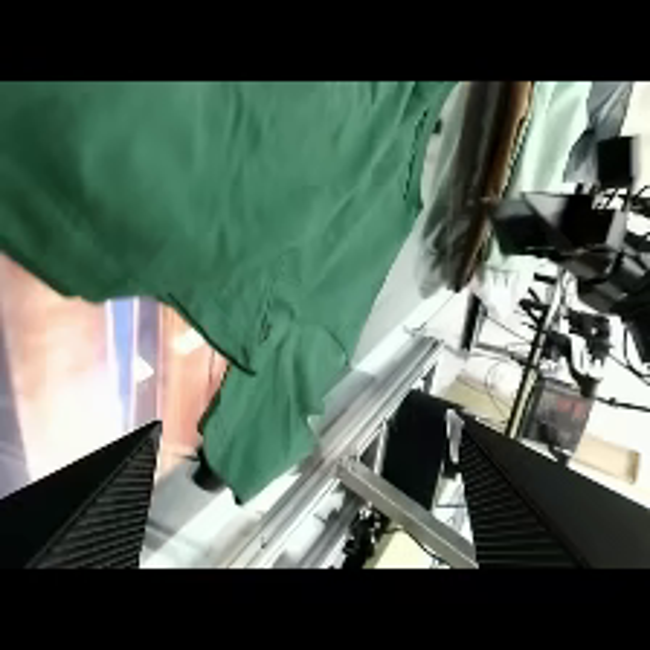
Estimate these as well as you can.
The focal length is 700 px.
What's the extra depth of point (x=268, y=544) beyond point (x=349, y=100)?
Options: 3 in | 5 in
5 in
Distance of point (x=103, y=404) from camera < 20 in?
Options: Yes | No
Yes
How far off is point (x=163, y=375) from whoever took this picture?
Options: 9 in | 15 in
15 in
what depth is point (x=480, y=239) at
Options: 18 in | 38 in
38 in
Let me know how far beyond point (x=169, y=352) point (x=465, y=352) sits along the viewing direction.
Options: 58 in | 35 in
35 in
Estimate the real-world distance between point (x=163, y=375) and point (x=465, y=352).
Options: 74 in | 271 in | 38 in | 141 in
38 in
